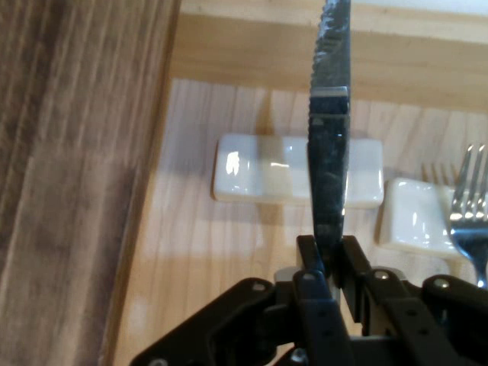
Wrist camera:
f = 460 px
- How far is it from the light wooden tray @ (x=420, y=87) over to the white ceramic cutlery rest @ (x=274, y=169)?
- Taking depth into account, the light wooden tray @ (x=420, y=87) and the white ceramic cutlery rest @ (x=274, y=169) are 0.102 metres apart.
